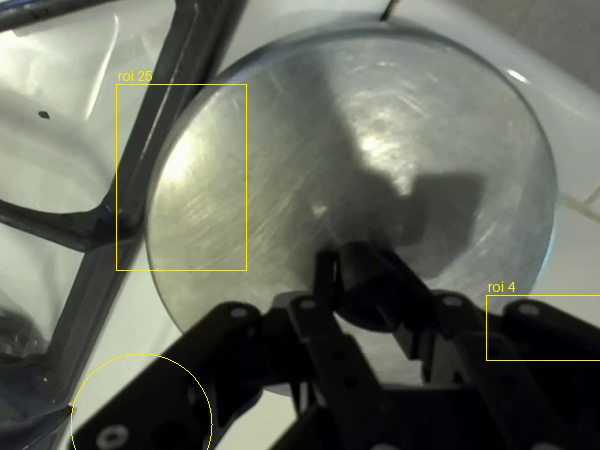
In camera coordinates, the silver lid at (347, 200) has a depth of 16 centimetres.
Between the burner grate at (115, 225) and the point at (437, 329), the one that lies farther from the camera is the burner grate at (115, 225).
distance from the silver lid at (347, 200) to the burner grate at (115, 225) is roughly 10 centimetres
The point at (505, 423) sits 8 centimetres from the camera.
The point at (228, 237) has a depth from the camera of 17 centimetres.
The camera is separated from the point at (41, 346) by 24 centimetres.
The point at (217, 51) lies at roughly 16 centimetres from the camera.
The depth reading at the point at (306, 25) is 17 centimetres.
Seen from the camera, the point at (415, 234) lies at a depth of 17 centimetres.
